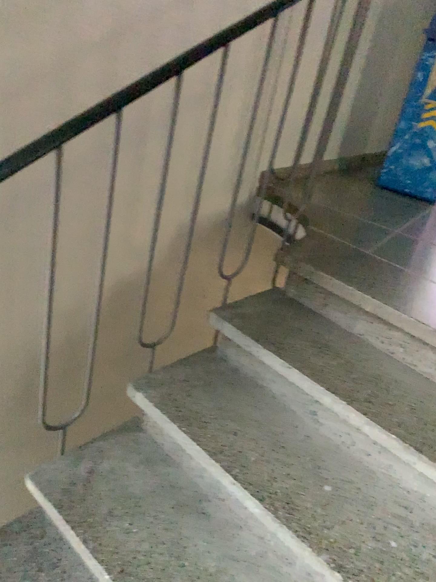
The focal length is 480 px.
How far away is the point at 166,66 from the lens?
159 cm

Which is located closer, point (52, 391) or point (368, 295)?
point (368, 295)

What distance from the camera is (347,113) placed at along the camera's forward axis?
295cm

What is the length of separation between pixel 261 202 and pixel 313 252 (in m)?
0.51

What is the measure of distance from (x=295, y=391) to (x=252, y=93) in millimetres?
1289

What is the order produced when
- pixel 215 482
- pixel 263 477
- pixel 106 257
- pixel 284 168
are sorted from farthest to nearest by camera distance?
pixel 284 168
pixel 106 257
pixel 215 482
pixel 263 477

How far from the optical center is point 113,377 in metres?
2.07

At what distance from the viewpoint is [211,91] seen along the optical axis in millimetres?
1848

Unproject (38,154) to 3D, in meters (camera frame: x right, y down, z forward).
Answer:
(-0.46, -0.33, 1.23)

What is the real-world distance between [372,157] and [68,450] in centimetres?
304

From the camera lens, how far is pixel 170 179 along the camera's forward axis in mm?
1868

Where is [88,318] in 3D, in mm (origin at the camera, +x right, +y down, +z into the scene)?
(-466, 121, 1748)

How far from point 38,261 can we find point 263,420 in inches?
32.6

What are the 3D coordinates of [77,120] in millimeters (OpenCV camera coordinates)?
(-373, -437, 1288)

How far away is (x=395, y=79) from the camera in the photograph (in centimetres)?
339

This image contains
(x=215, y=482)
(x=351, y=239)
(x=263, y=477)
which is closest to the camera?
(x=263, y=477)

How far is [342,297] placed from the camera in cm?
158

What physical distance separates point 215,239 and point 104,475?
1237mm

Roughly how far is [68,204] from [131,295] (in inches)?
21.6

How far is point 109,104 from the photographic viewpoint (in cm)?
143

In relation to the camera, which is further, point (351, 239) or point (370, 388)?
point (351, 239)

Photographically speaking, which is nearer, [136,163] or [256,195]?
[136,163]

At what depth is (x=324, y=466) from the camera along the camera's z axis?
1282 millimetres
